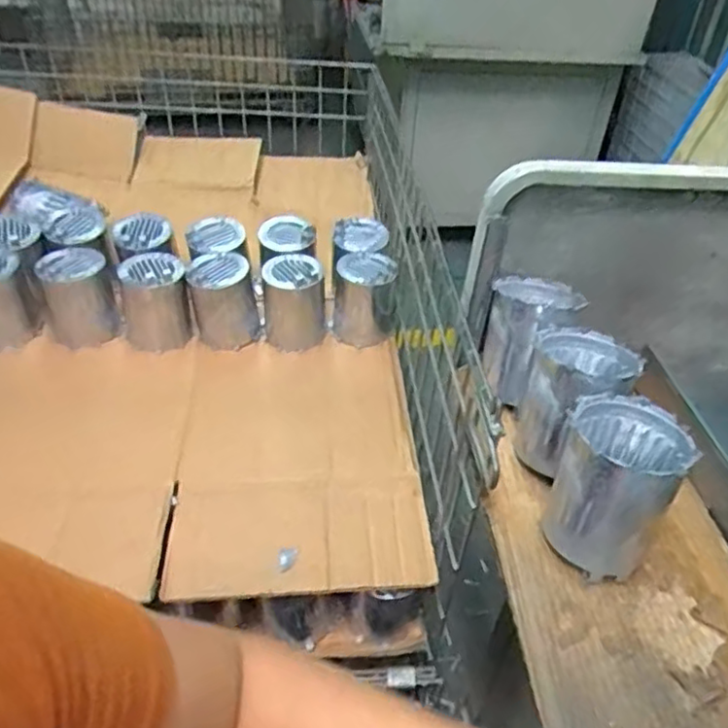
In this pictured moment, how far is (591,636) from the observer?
0.484 metres

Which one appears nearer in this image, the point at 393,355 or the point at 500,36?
the point at 393,355

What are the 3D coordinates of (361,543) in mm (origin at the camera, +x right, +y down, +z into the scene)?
(-3, 194, 701)

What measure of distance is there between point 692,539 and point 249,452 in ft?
1.615

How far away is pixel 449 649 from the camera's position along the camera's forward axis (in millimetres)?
1269

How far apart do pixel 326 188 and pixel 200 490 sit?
742mm

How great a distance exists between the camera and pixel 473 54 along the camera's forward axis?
170.5 cm

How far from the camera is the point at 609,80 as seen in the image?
1973 millimetres

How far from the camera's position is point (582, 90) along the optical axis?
6.293 ft

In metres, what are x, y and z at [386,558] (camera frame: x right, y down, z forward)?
(0.024, 0.206, 0.687)

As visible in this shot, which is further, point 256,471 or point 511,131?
point 511,131

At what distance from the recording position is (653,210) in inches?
25.62

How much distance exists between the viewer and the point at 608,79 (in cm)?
196.6

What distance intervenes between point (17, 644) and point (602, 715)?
384 millimetres

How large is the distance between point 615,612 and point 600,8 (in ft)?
5.507

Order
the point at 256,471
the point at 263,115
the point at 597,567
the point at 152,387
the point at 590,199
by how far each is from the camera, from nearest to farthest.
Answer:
the point at 597,567 < the point at 590,199 < the point at 256,471 < the point at 152,387 < the point at 263,115

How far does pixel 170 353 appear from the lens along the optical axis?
37.21 inches

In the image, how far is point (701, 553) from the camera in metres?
0.549

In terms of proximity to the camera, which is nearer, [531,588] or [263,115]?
[531,588]

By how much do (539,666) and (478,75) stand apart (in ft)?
5.470

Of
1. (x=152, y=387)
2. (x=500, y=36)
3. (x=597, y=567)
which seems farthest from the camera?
(x=500, y=36)

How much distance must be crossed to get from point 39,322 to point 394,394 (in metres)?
0.517

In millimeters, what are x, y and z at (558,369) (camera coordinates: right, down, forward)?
(166, 5, 544)
